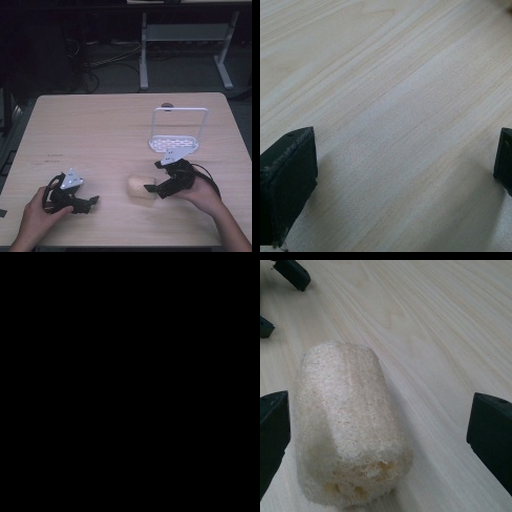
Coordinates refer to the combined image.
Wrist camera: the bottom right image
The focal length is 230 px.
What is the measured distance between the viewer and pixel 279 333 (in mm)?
228

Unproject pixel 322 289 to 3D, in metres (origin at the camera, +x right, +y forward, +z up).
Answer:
(-0.077, 0.269, 0.118)

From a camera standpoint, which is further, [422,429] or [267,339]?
[267,339]

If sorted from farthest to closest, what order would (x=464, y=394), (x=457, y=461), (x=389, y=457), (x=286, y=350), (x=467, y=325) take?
(x=467, y=325) → (x=286, y=350) → (x=464, y=394) → (x=457, y=461) → (x=389, y=457)

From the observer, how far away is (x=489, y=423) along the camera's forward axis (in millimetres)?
90

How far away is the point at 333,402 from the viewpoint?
11.7cm

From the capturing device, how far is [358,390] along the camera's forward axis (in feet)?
0.40

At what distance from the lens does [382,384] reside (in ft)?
0.45

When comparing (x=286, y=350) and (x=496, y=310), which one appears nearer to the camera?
(x=286, y=350)

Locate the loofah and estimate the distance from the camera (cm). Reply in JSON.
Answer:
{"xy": [349, 428], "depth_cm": 10.9}

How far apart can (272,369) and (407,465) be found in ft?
0.50

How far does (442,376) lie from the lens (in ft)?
0.66

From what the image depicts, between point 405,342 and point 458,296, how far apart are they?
0.301 ft

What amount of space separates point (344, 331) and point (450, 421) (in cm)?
13.1

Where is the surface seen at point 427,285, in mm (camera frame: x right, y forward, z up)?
(47, 271, 116)

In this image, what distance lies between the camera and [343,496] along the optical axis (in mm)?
123

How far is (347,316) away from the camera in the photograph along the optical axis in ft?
0.79

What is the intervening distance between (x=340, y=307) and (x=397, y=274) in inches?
3.49
